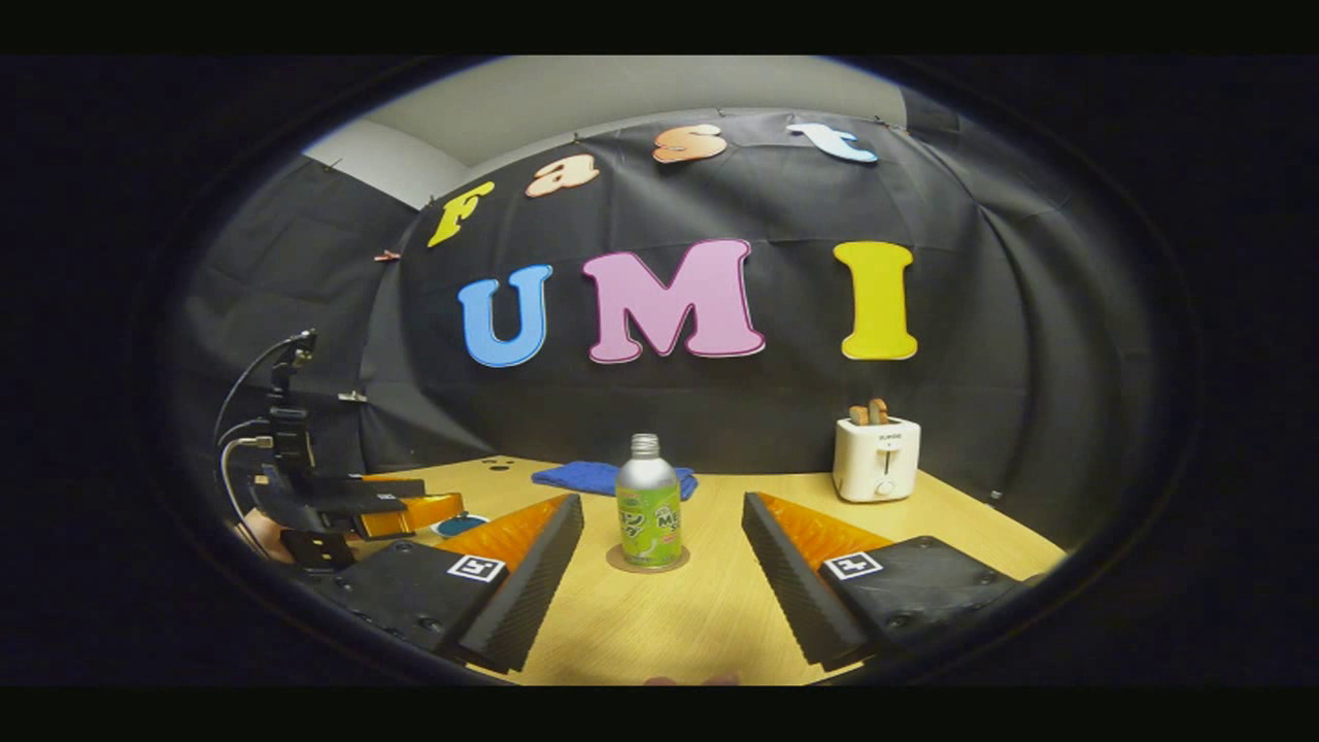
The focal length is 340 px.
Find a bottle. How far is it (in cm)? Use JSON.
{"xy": [647, 491], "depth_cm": 35.1}
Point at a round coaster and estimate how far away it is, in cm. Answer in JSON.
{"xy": [615, 560], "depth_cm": 38.6}
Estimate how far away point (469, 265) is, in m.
0.97
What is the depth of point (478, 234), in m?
0.96
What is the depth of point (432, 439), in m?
1.02
